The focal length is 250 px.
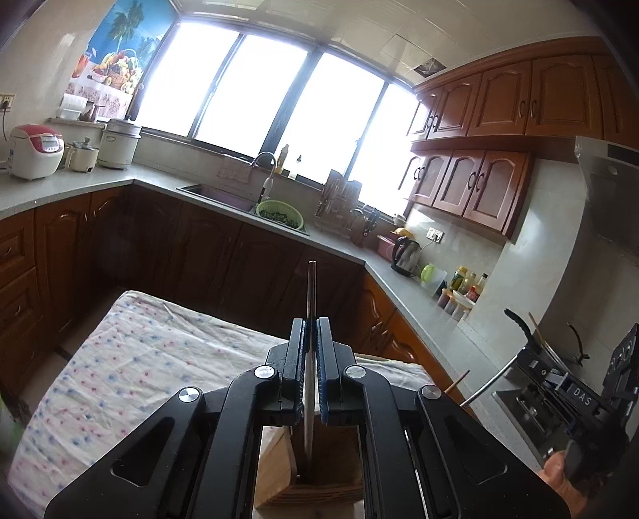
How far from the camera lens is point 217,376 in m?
0.36

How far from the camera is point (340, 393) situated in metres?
0.07

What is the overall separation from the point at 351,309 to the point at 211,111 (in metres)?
1.83

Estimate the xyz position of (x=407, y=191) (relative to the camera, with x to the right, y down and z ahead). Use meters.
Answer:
(0.740, -0.519, 1.669)

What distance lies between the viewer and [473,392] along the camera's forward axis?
477 mm

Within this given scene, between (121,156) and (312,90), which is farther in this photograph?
(312,90)

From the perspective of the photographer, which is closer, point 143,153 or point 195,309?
point 195,309

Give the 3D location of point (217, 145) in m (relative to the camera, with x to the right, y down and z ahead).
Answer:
(-0.714, -0.917, 1.704)

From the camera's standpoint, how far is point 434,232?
1.66 m

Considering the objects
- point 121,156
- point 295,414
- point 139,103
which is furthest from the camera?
point 139,103

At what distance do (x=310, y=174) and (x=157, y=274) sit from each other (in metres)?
1.34

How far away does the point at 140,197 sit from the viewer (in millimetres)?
1102

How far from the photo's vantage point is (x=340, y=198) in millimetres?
1644

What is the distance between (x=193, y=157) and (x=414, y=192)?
1625 millimetres

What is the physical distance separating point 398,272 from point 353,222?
19.08 inches

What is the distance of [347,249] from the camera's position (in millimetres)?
1480

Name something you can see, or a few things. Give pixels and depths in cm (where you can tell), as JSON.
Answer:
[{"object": "rice cooker", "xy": [34, 154]}, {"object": "kettle", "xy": [405, 256], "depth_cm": 146.3}, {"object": "floral cloth", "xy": [140, 359], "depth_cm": 30.2}, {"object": "wooden utensil holder", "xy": [276, 475]}, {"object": "wok", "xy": [531, 339]}, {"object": "thin dark utensil", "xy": [310, 288]}]

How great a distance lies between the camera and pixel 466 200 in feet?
3.47
